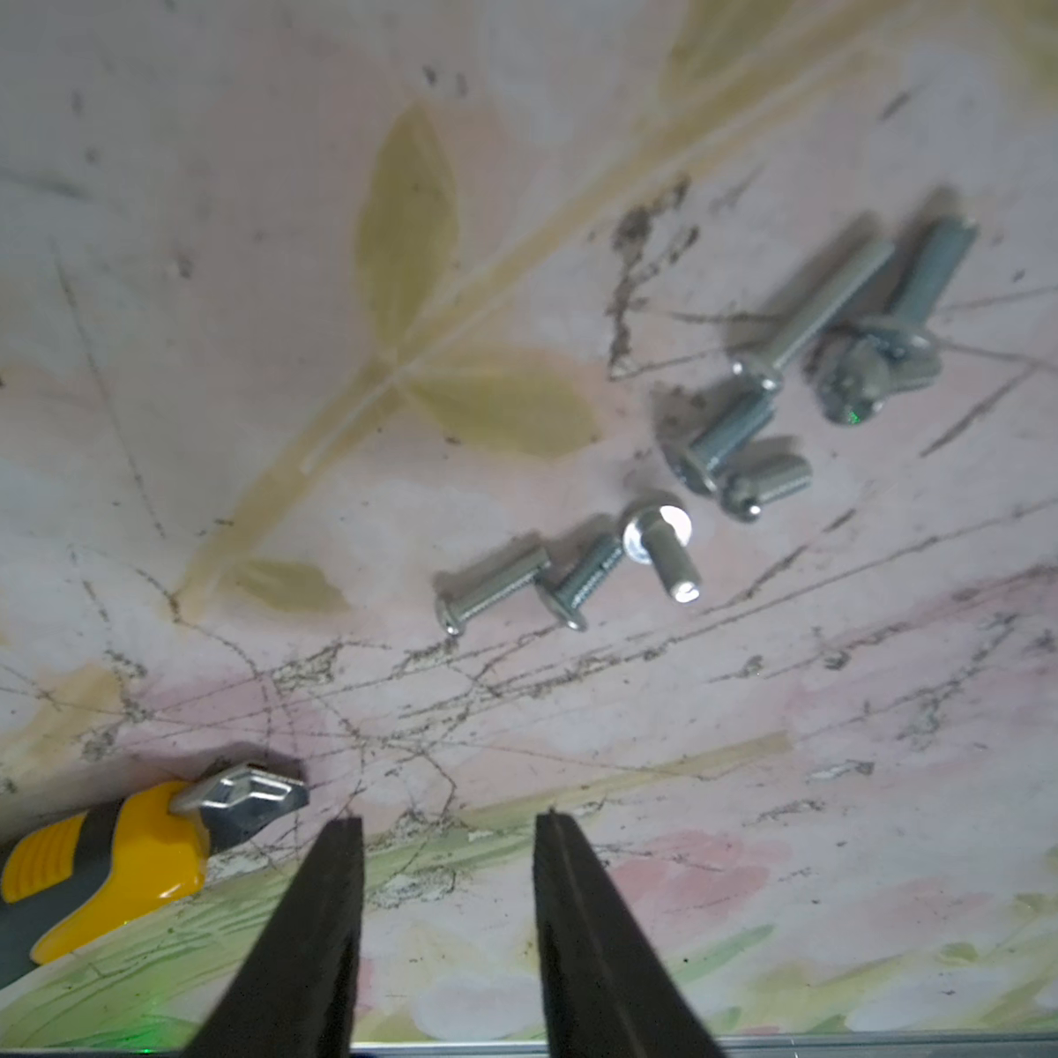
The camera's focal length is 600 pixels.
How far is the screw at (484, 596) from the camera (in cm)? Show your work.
True size ≈ 2.4 cm
Edge pixels: (438, 620), (550, 563)
Size in pixels = √((550 − 438)² + (620 − 563)²) = 126 px
Distance = focal length × true size ÷ size in pixels = 600 × 2.4 ÷ 126 = 11.4 cm
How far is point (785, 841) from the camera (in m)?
0.171
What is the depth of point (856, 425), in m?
0.094
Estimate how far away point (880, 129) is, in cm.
7.3
